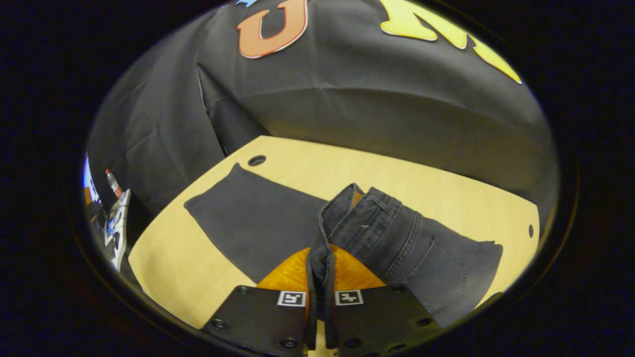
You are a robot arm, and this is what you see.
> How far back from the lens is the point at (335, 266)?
About 0.102 metres.
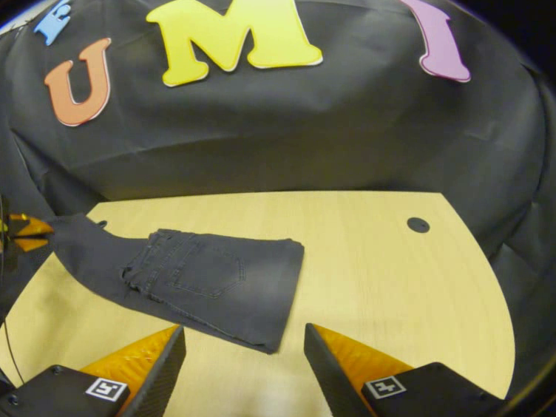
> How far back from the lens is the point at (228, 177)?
About 0.597 metres.
